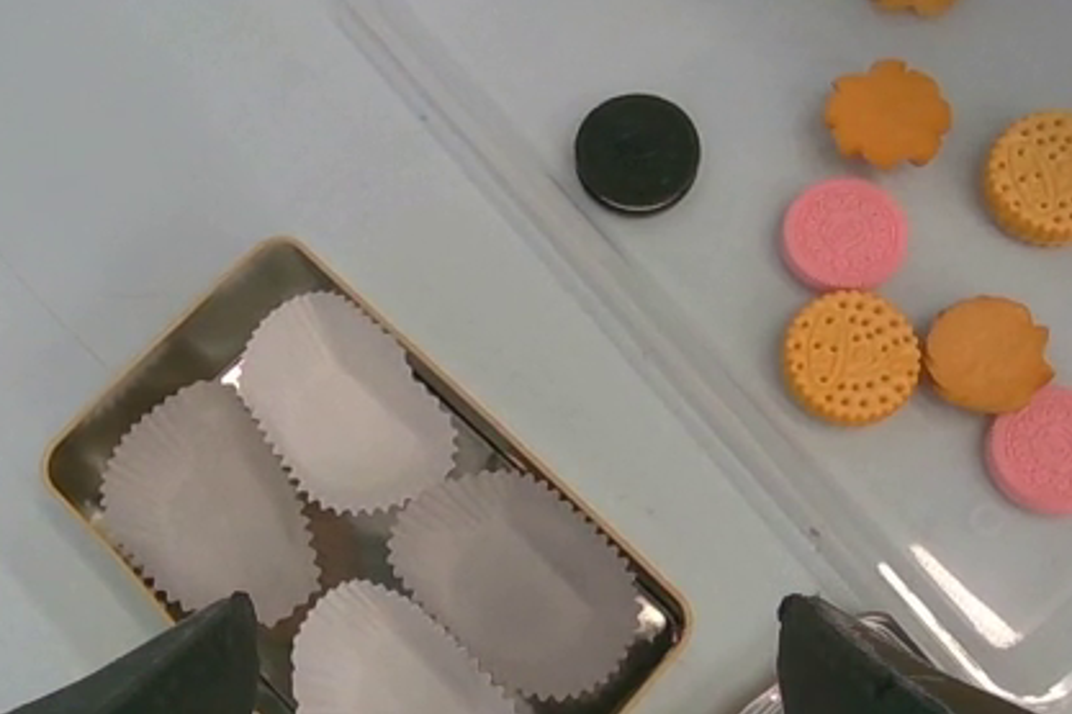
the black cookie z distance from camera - 37 cm.
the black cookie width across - 5 cm.
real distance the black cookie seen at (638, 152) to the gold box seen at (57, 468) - 23 cm.
